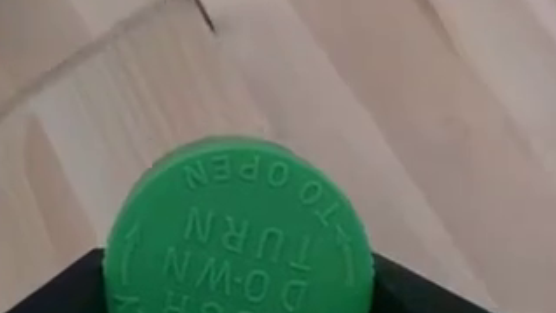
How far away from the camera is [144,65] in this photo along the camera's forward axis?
0.797ft

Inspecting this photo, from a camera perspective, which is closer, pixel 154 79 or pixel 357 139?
pixel 154 79

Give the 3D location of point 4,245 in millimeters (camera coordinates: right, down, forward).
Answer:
(-122, 40, 236)

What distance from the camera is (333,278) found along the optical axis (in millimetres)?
95

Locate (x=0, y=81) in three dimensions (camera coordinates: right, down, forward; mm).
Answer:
(-153, -42, 296)

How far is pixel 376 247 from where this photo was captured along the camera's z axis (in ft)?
0.882

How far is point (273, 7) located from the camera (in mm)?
288

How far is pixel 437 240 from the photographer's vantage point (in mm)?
267

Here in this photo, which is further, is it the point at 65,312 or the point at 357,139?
the point at 357,139

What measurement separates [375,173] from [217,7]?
0.113 meters

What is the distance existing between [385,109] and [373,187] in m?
0.037

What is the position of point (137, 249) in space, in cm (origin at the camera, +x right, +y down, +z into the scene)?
(-2.3, 1.5, 9.1)

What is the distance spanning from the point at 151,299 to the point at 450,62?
220mm

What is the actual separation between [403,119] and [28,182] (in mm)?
173

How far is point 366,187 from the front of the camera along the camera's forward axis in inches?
10.72

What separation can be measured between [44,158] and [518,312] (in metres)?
0.216

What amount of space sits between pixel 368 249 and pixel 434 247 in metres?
0.181

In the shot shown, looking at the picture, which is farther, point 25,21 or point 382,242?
point 25,21

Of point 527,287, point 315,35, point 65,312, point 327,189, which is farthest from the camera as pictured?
point 315,35

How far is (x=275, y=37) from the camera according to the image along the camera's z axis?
0.285 meters

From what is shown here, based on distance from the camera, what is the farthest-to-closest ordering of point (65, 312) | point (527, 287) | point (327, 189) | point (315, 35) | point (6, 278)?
point (315, 35)
point (527, 287)
point (6, 278)
point (327, 189)
point (65, 312)

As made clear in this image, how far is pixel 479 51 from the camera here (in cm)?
27.6

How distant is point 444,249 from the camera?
0.873ft
